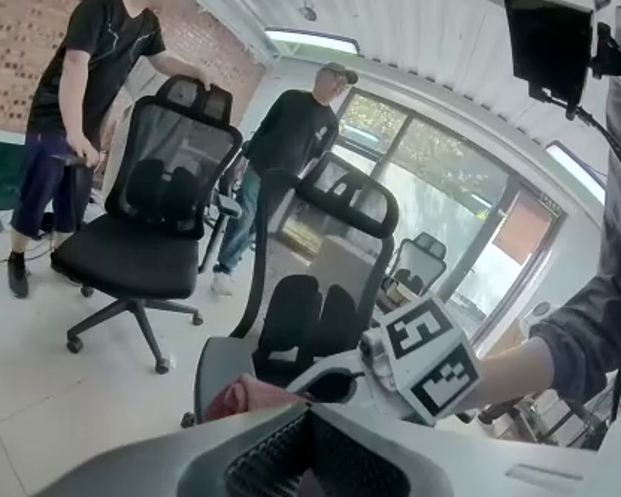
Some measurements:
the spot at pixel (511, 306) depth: 2453 millimetres
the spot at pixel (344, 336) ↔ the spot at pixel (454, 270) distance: 2863 millimetres
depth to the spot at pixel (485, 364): 179 millimetres
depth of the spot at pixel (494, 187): 2625 millimetres
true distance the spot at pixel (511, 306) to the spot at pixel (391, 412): 3623 millimetres
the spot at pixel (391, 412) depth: 146 millimetres
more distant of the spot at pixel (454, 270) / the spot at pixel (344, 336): the spot at pixel (454, 270)
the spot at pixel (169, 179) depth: 940 millimetres
